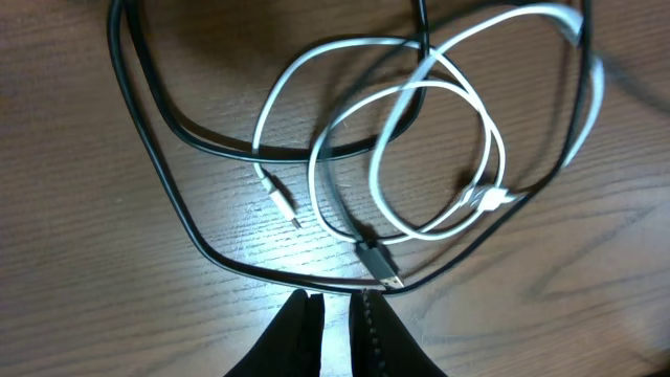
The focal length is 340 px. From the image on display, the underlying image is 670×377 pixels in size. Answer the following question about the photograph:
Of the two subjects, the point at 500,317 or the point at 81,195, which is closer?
the point at 81,195

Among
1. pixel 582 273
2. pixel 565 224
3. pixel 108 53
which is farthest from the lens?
pixel 582 273

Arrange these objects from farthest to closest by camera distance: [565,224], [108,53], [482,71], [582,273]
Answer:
[582,273] > [565,224] > [482,71] > [108,53]

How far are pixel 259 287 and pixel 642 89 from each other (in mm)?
259

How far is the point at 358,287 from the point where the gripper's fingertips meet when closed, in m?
0.120

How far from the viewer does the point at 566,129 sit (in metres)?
0.203

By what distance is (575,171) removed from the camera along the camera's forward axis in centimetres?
21.6

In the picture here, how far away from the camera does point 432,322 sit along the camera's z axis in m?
0.236

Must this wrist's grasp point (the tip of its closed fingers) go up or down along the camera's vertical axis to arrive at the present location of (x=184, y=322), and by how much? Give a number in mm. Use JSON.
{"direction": "down", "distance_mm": 43}

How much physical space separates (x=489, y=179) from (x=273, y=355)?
0.181 m

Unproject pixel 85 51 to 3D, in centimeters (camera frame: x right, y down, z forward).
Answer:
(-10.4, -5.7, 13.9)

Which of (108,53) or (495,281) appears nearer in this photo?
(108,53)

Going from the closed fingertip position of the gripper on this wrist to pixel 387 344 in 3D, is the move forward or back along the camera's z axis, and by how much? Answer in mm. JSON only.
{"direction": "back", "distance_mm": 31}

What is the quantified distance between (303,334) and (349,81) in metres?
0.124

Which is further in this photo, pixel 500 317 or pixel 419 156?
pixel 500 317

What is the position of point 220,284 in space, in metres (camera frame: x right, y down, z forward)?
(-0.066, 0.053, 0.190)

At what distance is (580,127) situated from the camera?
204 mm

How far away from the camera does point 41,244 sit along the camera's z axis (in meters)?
0.162

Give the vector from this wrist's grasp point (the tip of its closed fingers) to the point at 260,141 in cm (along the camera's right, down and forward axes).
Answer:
(-3.7, -5.7, 7.2)

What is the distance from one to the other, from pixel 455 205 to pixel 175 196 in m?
0.155

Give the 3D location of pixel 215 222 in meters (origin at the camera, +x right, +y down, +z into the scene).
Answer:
(-0.064, 0.017, 0.177)

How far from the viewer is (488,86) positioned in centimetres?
18.2

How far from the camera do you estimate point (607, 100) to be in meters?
0.202

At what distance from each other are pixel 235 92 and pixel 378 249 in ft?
0.379

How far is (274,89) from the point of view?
0.519 ft

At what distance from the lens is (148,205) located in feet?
0.546

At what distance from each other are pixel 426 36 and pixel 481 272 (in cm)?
15.6
